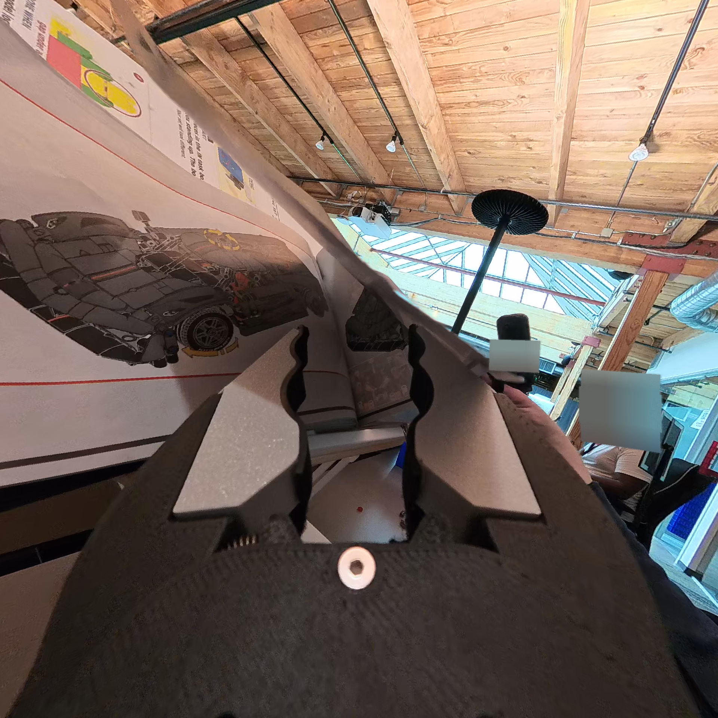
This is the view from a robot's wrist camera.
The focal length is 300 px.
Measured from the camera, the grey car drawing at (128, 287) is 0.14 meters away.
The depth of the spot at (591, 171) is 3.18 meters.
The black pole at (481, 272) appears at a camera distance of 1.69 meters.
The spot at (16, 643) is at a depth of 0.18 meters.
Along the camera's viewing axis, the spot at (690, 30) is 1.79 meters out.
